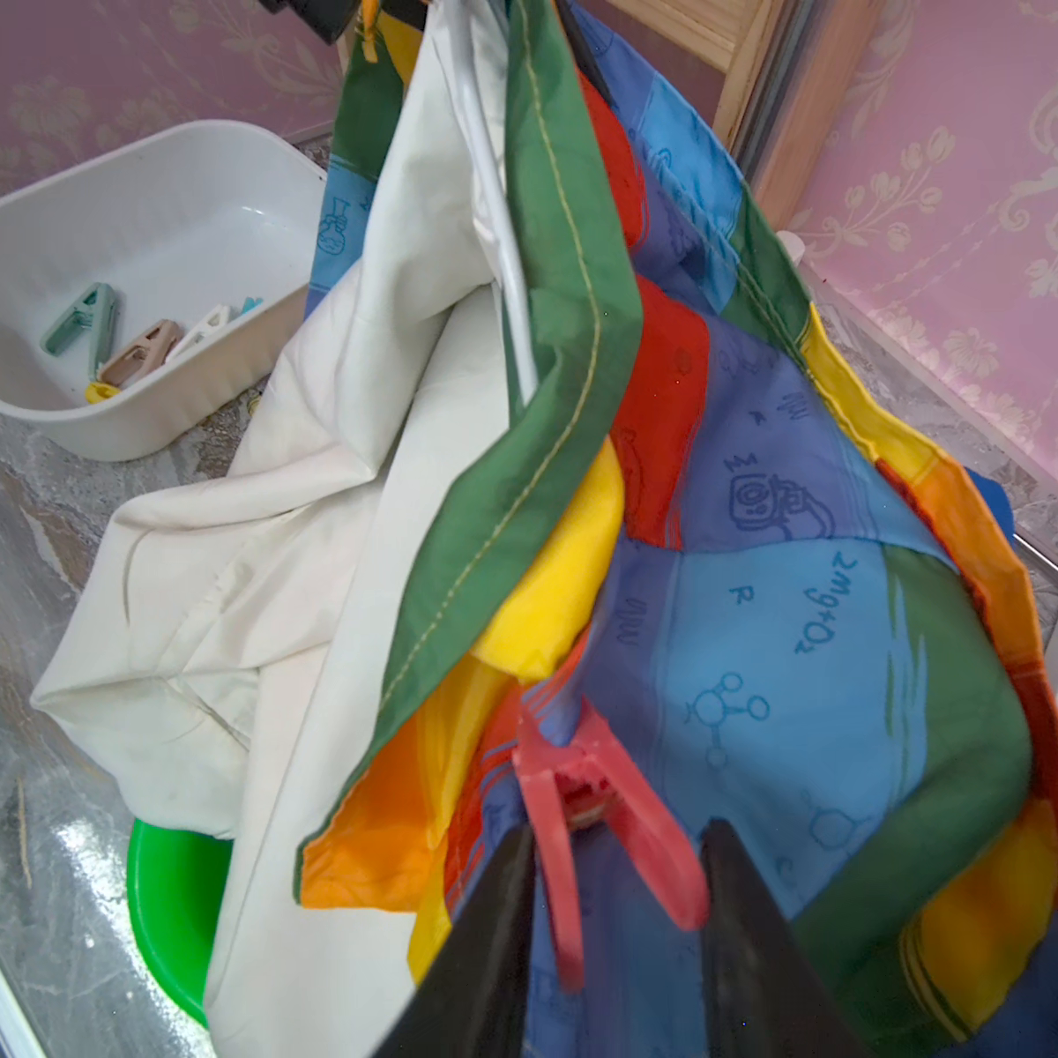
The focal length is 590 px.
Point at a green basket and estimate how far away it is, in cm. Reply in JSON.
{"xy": [178, 861], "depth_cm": 23.1}
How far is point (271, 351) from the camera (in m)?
0.408
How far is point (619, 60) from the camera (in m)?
0.211
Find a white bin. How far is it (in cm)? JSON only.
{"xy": [183, 218], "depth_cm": 45.4}
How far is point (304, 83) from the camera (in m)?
0.584
